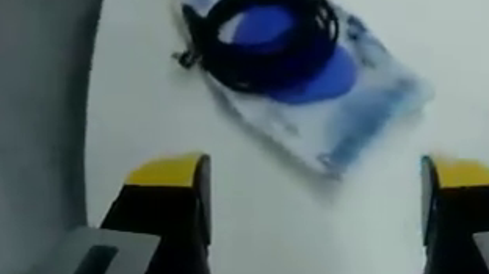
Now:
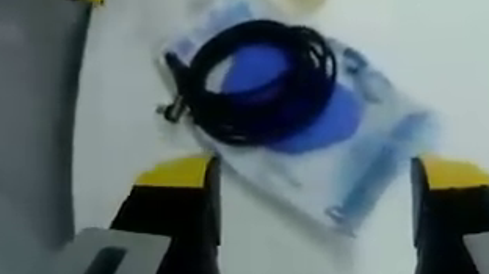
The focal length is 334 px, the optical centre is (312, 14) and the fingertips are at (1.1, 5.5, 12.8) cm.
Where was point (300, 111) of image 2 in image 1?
[301, 67]
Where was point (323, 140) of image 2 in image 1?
[320, 94]
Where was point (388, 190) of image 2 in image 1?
[374, 143]
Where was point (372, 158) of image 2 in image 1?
[362, 115]
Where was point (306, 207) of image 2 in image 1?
[300, 152]
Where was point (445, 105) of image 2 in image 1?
[436, 76]
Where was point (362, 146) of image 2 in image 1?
[355, 103]
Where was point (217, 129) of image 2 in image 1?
[225, 76]
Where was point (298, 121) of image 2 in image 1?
[299, 75]
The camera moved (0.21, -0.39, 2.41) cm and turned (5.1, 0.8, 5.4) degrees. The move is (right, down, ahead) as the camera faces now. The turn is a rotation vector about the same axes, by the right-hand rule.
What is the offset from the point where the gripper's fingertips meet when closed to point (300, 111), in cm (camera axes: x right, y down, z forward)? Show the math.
Match in image 1: (301, 67)
Lens distortion: too large to triangulate
Estimated depth ≈ 20.5 cm
Right of the camera ≈ -0.8 cm
Down from the camera ≈ 6.2 cm
Offset = (right, down, depth) - fingertips = (-0.8, 6.2, 20.5) - (1.1, 5.5, 12.8) = (-1.9, 0.7, 7.7) cm
Would closing now pinch that exact spot? no
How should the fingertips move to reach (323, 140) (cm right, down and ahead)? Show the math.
Match in image 1: (320, 94)
Lens distortion: too large to triangulate
Estimated depth ≈ 20.0 cm
Right of the camera ≈ 0.7 cm
Down from the camera ≈ 8.0 cm
Offset = (right, down, depth) - fingertips = (0.7, 8.0, 20.0) - (1.1, 5.5, 12.8) = (-0.4, 2.5, 7.2) cm
Would closing now pinch that exact spot? no
